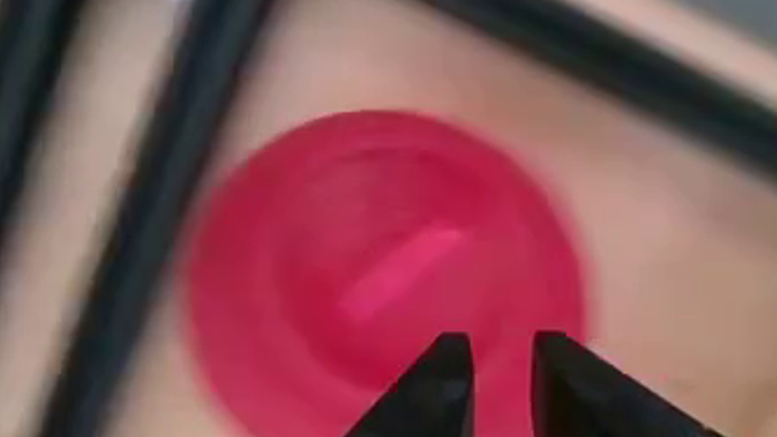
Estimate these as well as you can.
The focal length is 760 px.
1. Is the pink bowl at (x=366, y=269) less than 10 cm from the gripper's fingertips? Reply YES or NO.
NO
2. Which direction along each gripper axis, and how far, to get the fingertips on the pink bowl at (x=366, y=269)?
left: 3.7 cm; down: 4.5 cm; forward: 14.9 cm
